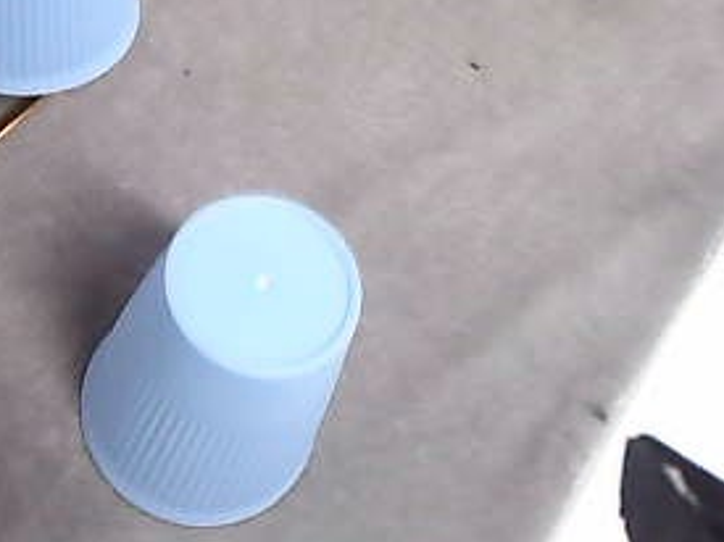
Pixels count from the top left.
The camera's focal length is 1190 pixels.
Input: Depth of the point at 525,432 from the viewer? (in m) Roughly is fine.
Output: 0.46 m
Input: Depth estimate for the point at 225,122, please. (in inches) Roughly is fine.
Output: 19 in
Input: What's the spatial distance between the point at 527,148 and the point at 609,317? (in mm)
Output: 80 mm
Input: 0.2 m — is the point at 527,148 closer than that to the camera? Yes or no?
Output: no
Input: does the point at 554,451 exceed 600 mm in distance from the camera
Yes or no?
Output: no
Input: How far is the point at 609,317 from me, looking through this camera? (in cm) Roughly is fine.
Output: 49 cm
